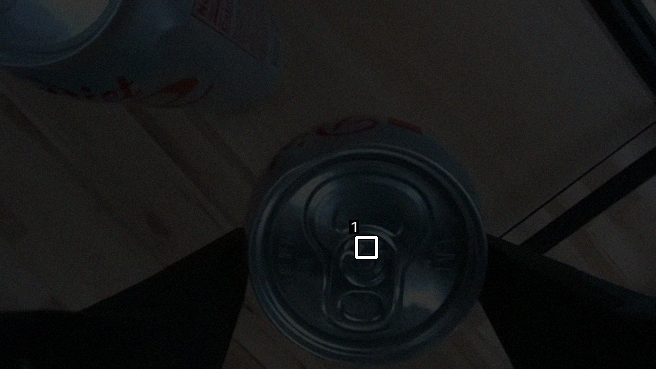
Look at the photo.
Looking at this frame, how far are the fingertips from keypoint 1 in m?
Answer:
Approximately 0.019 m.
